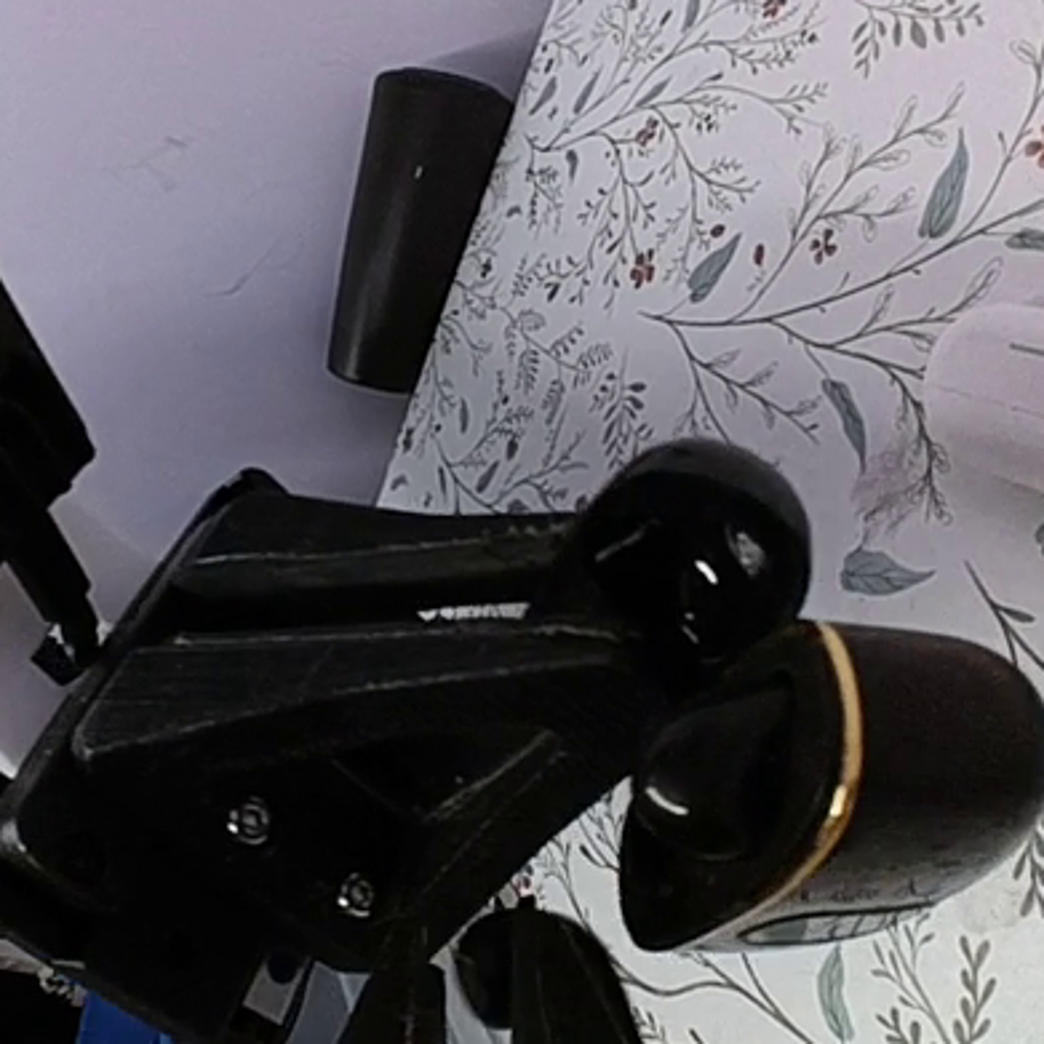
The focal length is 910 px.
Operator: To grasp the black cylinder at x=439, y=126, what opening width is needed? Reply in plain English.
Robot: The true width of the black cylinder at x=439, y=126 is 8.0 cm.
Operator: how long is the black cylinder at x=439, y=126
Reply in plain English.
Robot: The maximum extent of the black cylinder at x=439, y=126 is roughly 20.9 cm.
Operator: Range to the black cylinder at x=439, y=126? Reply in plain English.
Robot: From the viewpoint of this photo, the black cylinder at x=439, y=126 is 54.5 cm away.
